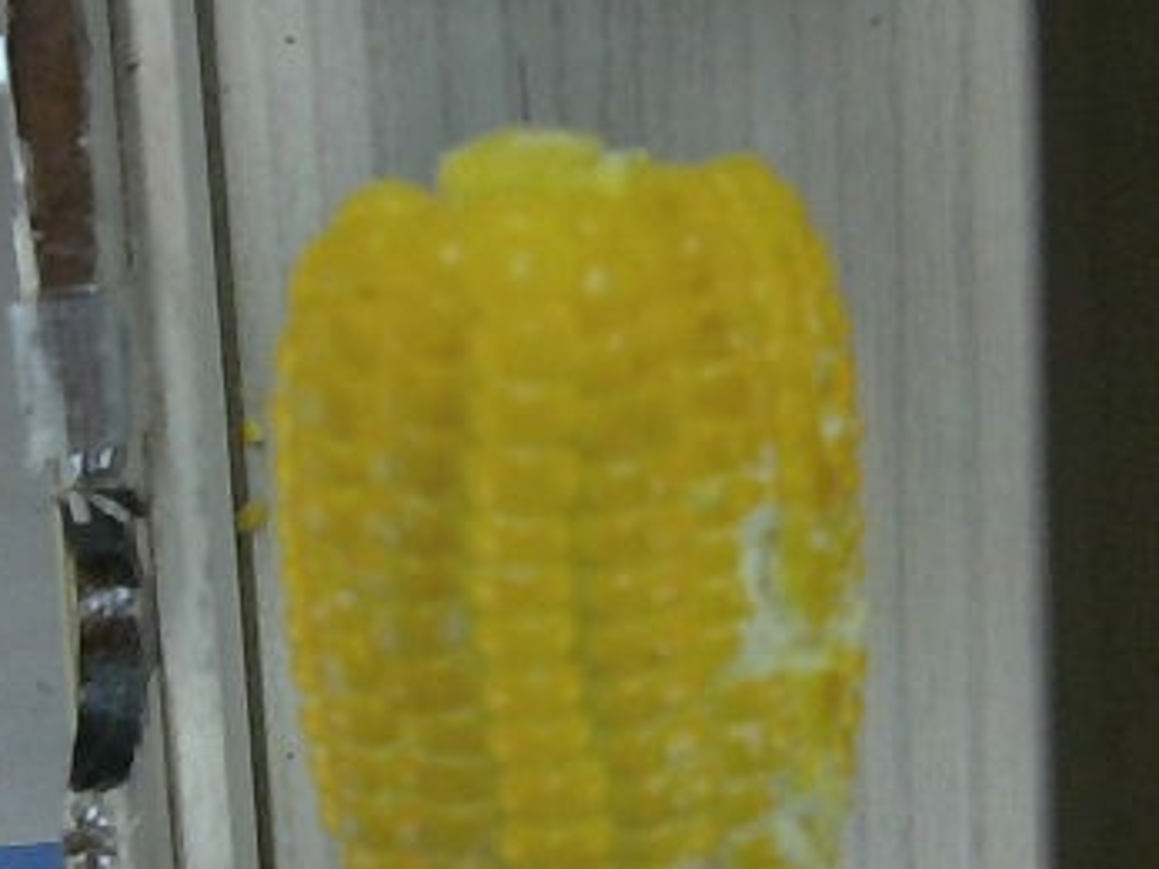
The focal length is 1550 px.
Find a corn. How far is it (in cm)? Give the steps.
Location: (566, 429)
Opposite edges: (297, 683), (861, 664)
Apparent span = sqrt((861 - 297)**2 + (683 - 664)**2) = 564 px
Real span ~ 4.5 cm
Depth = focal length * real span / apparent span = 1550 * 4.5 / 564 = 12.4 cm
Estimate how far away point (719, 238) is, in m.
0.122
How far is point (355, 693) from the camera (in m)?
0.122
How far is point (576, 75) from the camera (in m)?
0.272
